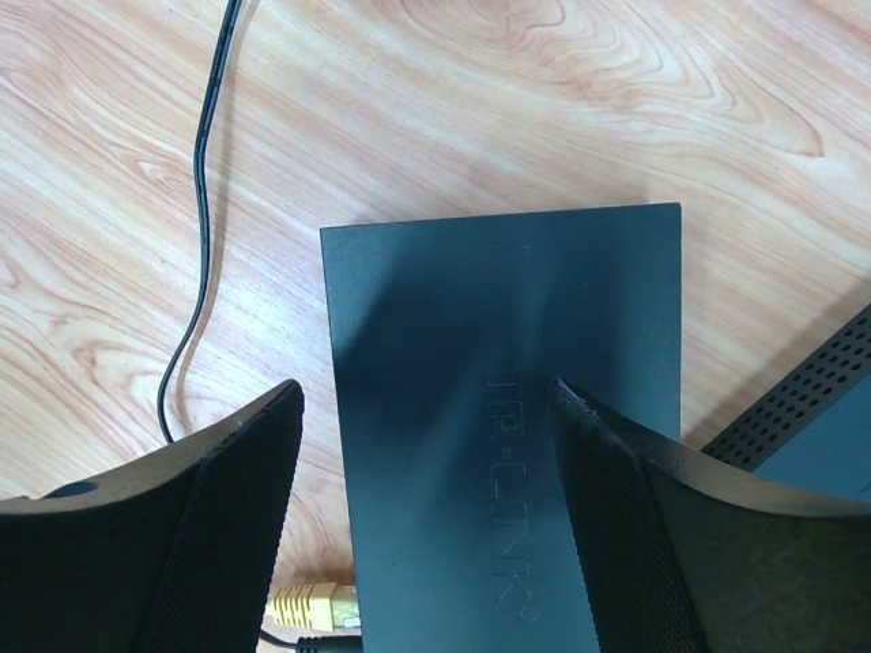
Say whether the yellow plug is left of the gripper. yes
